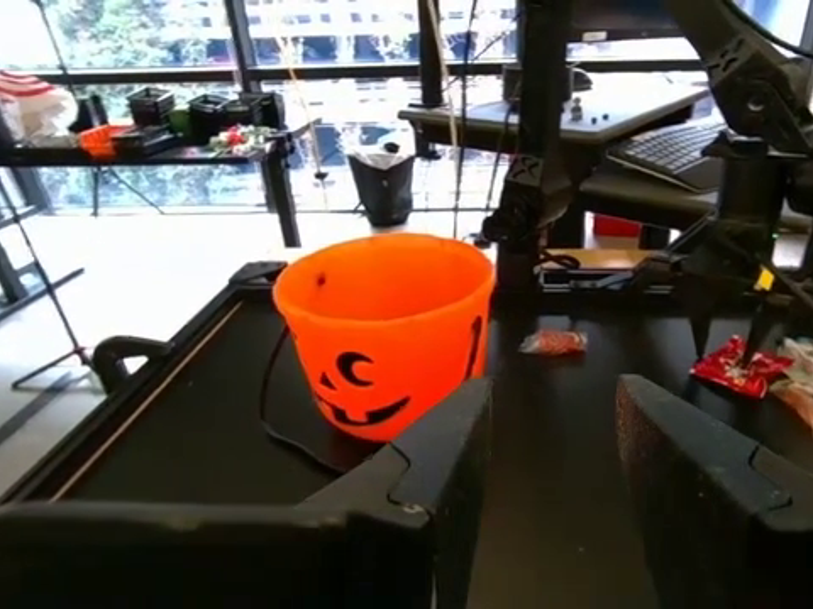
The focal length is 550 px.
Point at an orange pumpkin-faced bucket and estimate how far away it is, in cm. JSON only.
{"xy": [381, 298], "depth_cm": 53.7}
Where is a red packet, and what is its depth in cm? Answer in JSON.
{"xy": [715, 369], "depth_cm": 53.7}
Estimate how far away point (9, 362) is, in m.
2.096
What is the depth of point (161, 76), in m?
3.300
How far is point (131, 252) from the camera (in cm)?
303.4
